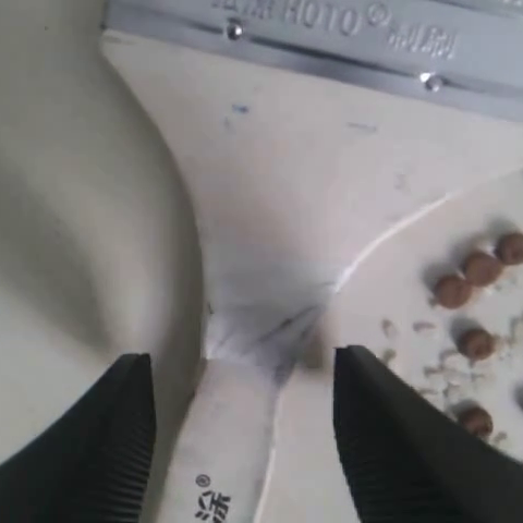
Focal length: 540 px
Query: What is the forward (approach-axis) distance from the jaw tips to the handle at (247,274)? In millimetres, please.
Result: Around 6 mm.
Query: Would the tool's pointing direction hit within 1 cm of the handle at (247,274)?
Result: Nope.
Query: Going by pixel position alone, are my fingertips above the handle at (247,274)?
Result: Nope.
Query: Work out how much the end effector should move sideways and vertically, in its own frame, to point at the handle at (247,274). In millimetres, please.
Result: Right: 1 mm, up: 26 mm.
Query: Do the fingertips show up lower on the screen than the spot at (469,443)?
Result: Nope.
